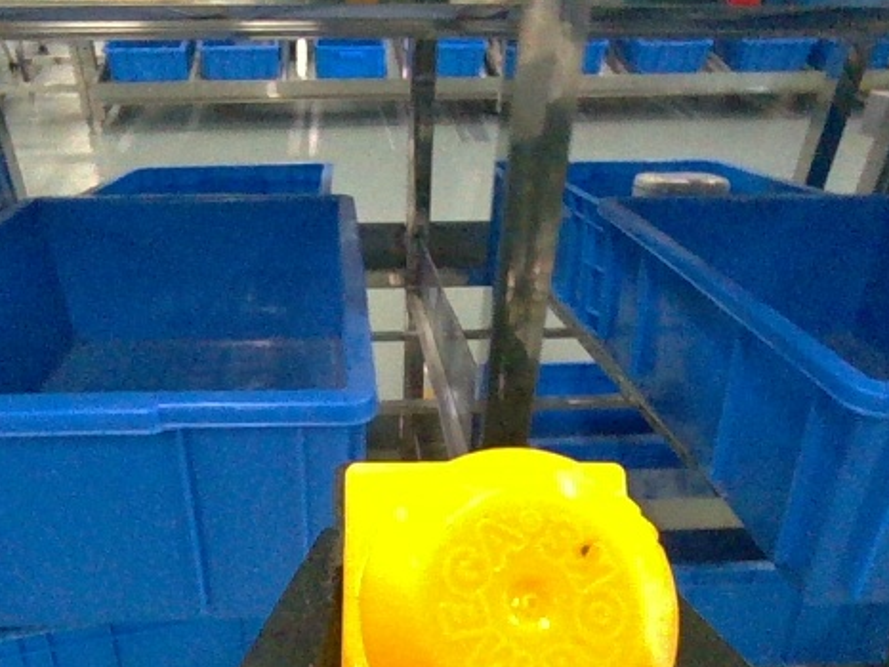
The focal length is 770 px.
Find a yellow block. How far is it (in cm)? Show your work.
Location: (512, 606)
Edges: (344, 638), (676, 638)
Apparent size = 676 - 344 = 332 px
True size ≈ 2.9 cm
Distance = focal length * true size / apparent size = 770 * 2.9 / 332 = 6.7 cm
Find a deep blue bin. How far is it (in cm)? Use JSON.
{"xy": [107, 418], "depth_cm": 40.7}
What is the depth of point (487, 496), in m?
0.07
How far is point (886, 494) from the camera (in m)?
0.46
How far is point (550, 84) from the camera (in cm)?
44.7
